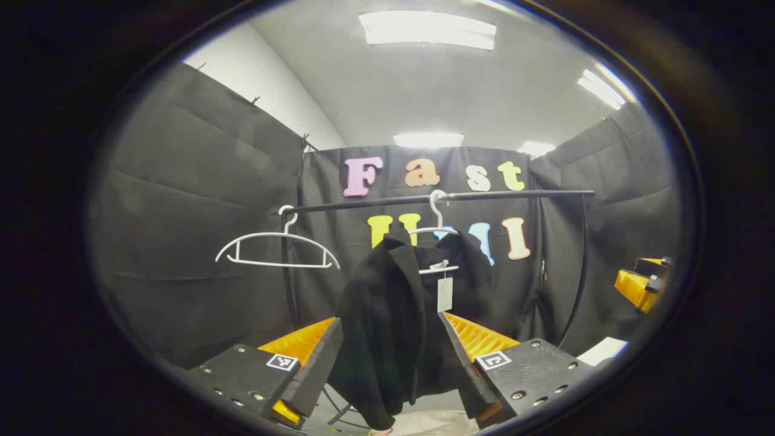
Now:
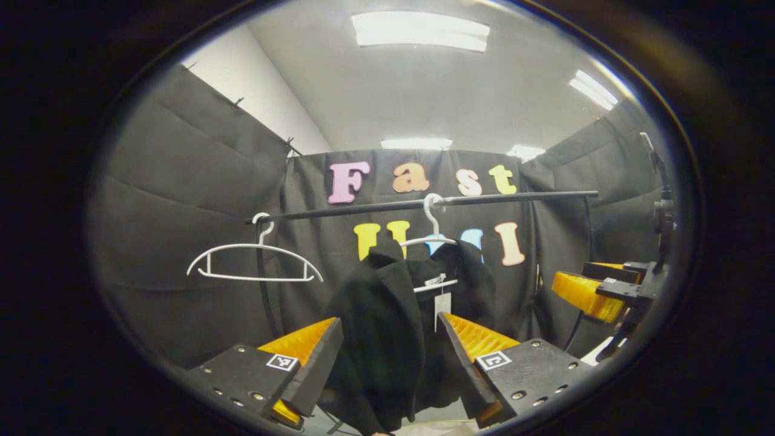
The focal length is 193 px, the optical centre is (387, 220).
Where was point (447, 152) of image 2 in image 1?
[457, 149]
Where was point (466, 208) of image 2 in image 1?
[474, 202]
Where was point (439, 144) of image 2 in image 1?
[450, 140]
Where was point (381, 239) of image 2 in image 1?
[393, 229]
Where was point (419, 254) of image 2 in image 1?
[428, 244]
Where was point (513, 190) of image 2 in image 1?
[521, 186]
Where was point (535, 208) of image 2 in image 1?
[542, 204]
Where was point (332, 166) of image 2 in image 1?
[346, 161]
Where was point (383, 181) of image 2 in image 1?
[396, 176]
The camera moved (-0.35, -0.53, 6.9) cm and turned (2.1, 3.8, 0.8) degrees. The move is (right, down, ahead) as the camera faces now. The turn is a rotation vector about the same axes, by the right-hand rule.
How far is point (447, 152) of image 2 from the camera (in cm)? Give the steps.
Match in image 1: (457, 149)
Lens distortion: too large to triangulate
Estimated depth: about 132.5 cm
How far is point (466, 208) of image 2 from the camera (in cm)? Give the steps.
Match in image 1: (474, 202)
Lens distortion: small
Without the rotation = (474, 202) rotated by (-2.1, -3.8, -0.8) degrees = (459, 208)
Parallax in x = 459 - 466 = -7 px, too small to triangulate
Estimated depth: about 112.5 cm
